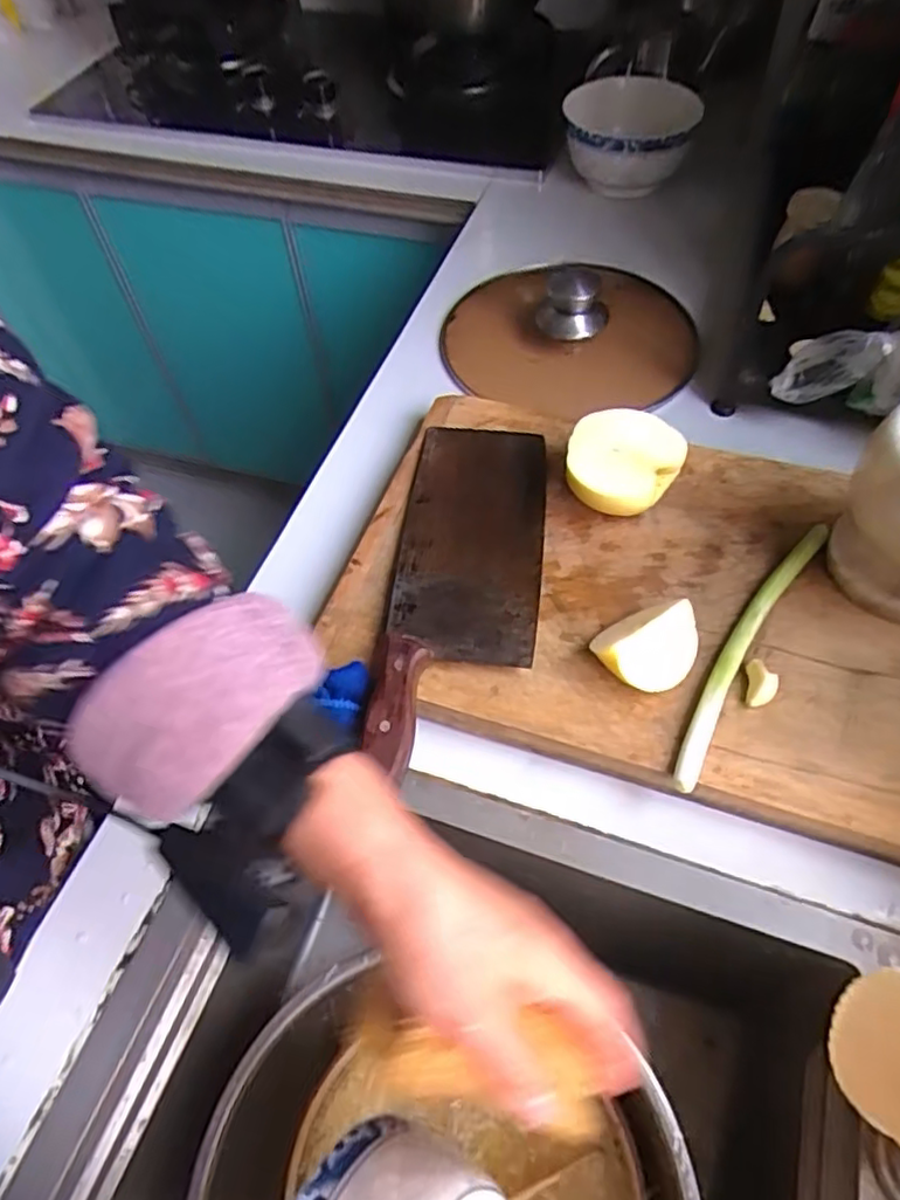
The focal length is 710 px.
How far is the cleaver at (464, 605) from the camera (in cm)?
49.3
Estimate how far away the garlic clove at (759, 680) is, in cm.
44.3
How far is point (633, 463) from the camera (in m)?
0.489
